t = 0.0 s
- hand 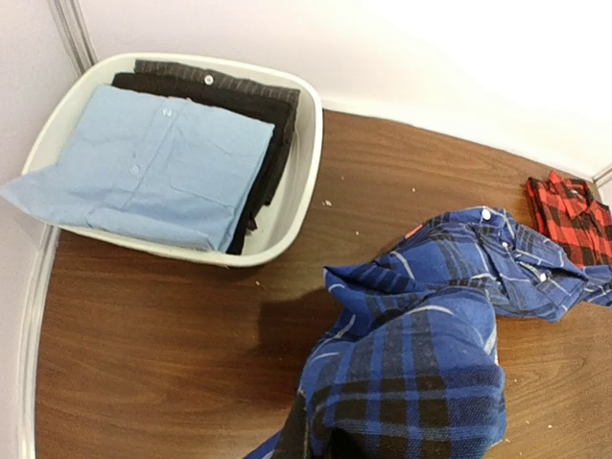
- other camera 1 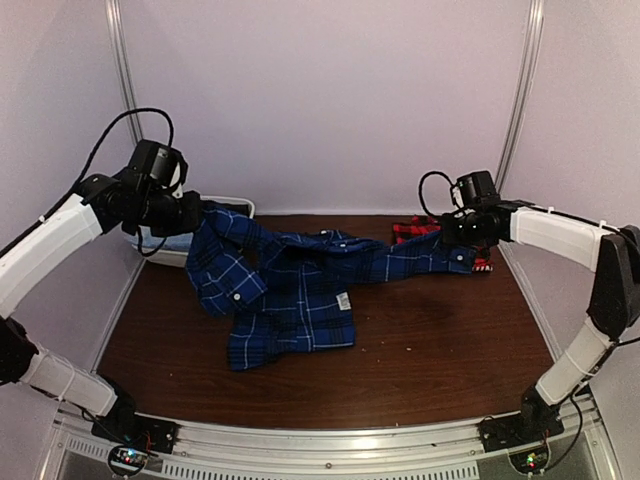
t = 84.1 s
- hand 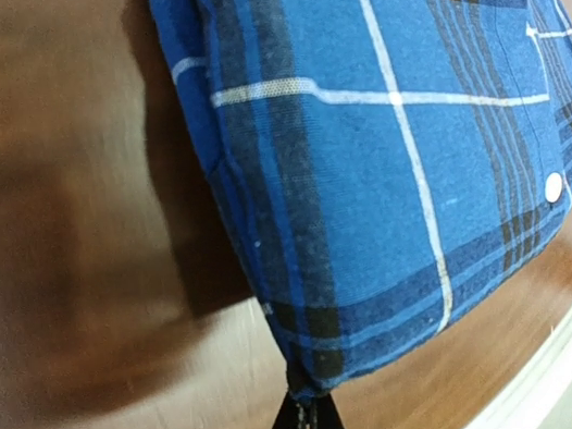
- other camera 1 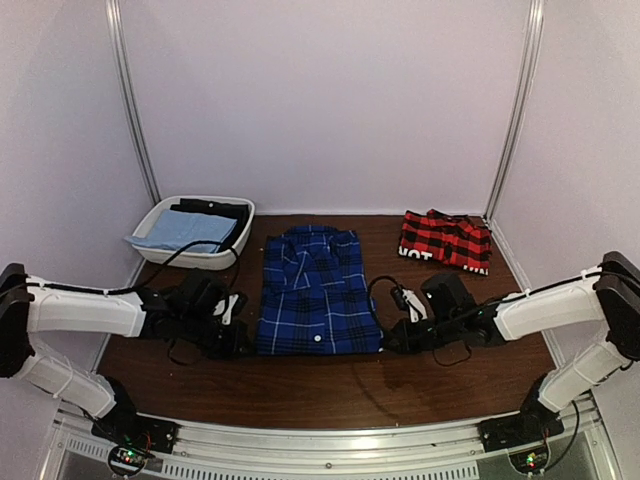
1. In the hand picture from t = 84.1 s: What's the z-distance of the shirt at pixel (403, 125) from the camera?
91 mm
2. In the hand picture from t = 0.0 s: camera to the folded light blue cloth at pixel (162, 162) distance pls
352 mm
